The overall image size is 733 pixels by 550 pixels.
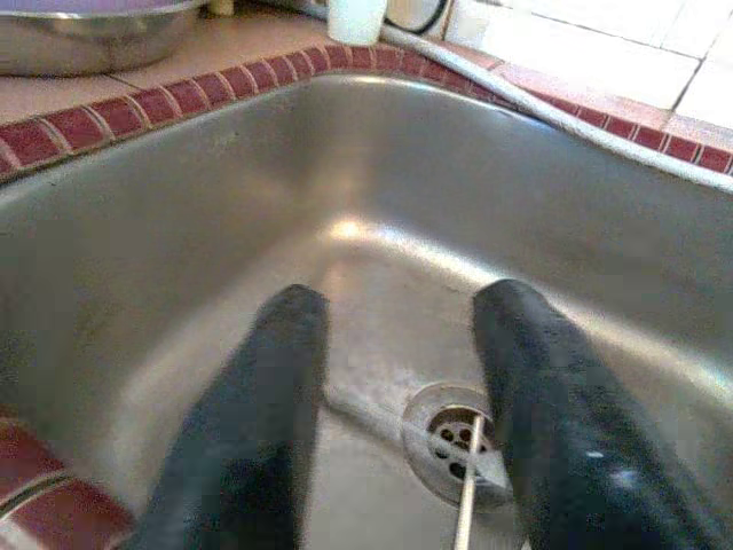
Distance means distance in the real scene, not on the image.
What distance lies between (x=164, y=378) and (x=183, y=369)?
0.038ft

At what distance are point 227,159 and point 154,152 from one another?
0.052 meters

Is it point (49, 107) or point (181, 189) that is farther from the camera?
point (181, 189)

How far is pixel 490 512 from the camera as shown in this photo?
0.256 m

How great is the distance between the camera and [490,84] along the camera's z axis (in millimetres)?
319

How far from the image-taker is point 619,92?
0.357 m

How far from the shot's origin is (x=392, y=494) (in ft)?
0.846

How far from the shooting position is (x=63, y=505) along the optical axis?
81mm

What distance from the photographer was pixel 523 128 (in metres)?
0.313

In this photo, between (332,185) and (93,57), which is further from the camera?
(332,185)

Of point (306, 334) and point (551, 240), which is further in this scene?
point (551, 240)

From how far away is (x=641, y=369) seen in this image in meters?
0.343

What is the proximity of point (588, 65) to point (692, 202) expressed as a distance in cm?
14.2

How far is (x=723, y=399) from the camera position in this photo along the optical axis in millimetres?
321

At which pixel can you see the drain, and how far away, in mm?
(456, 441), 288 mm

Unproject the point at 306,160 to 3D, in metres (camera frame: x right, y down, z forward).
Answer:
(-0.044, -0.078, 0.332)

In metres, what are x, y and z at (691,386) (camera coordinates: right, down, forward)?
(0.235, 0.085, 0.331)

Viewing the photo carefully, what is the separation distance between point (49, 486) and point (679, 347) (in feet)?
1.254
